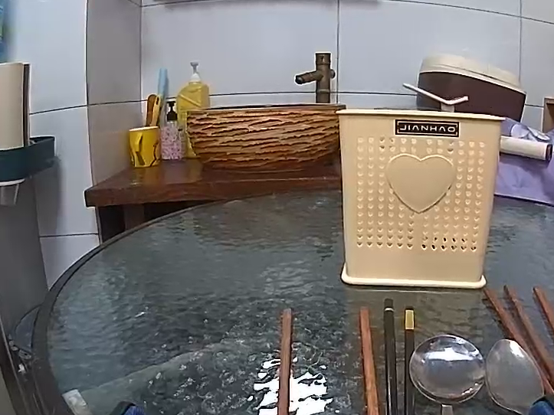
If a hand at the photo's centre reaches for the cream perforated utensil holder at (418, 174), does it go left or right?
right
If the camera panned right, would the cream perforated utensil holder at (418, 174)'s distance from the centre of the view grow?
no
